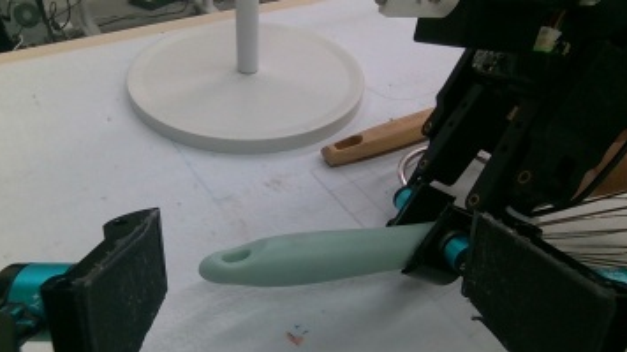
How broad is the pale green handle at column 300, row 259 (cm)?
2.3 centimetres
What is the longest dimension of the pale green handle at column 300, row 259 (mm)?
103 millimetres
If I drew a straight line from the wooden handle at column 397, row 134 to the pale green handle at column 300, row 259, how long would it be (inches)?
6.0 inches
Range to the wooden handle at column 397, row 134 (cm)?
28.2 centimetres
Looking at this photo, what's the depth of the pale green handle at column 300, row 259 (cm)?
17.6 centimetres
